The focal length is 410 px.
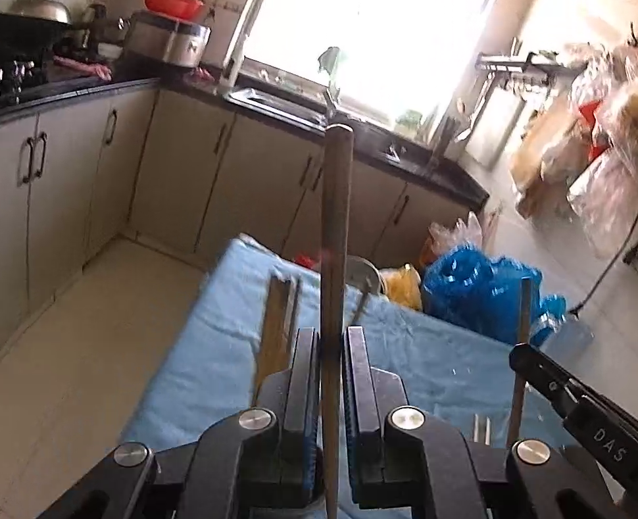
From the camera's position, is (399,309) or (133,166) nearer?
(399,309)

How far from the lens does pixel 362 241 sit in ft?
5.608

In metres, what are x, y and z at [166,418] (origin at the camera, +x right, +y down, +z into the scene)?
(-0.152, 0.160, 0.360)

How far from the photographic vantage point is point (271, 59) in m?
1.997

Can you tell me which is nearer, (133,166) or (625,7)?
(625,7)

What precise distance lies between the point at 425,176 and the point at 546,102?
0.593 meters

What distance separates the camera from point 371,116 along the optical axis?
205.5 centimetres

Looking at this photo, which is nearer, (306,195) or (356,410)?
(356,410)

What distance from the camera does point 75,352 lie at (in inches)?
44.55

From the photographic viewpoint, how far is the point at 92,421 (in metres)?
0.963

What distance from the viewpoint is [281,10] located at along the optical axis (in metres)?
1.868

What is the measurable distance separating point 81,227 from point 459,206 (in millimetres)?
1500

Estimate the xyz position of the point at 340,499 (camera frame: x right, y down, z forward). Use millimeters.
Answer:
(20, 246, 361)

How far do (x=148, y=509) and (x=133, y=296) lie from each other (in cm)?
157.6

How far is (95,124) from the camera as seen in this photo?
109.4 cm

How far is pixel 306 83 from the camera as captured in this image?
79.64 inches

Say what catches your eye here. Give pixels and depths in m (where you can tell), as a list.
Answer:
- blue cloth (229, 367): 0.463 m
- long tapered wooden chopstick (335, 255)

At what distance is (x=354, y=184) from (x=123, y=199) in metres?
0.998
